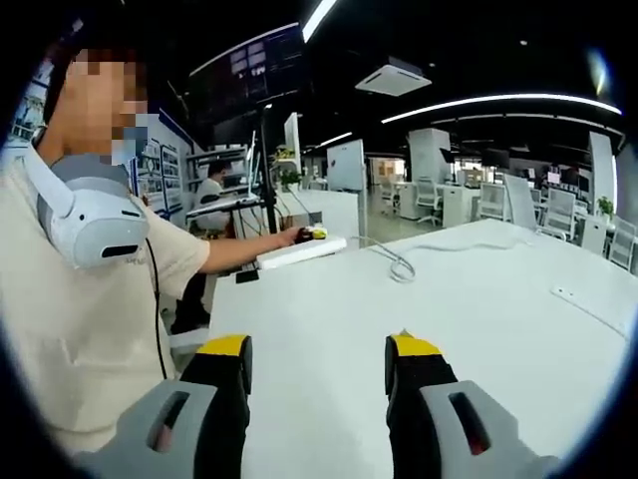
Which is closer: the spot at <408, 264>, the spot at <440, 156>? Answer: the spot at <408, 264>
So how far away from us is the spot at <339, 189> in this picture? I need it in inches. Answer: 108.9 inches
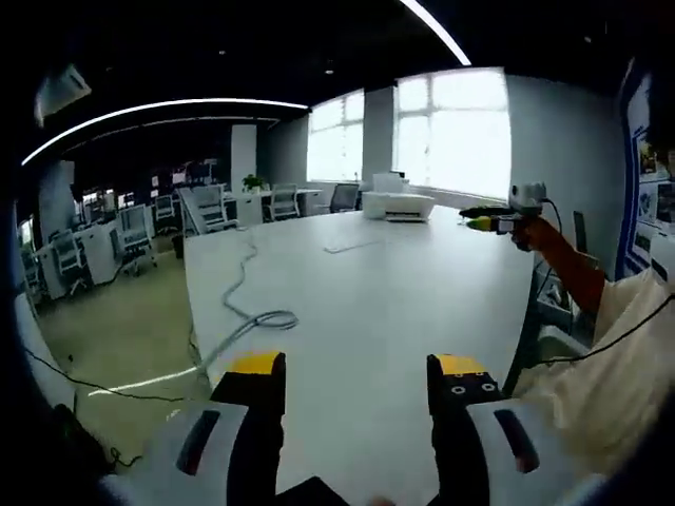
Which is closer: the spot at <474, 91>, the spot at <328, 288>? Answer: the spot at <328, 288>
So how far away from us is the spot at <444, 392> in this picture? I need it in inches. Answer: 2.8 inches
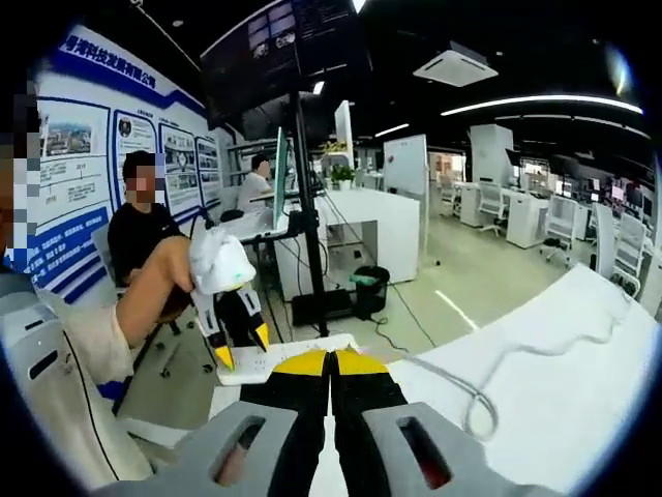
Which is closer: the spot at <437, 332>, the spot at <252, 133>? Answer: the spot at <252, 133>
So how far away from us is the spot at <219, 164> in this picture? I need it in inches. Answer: 140.1 inches
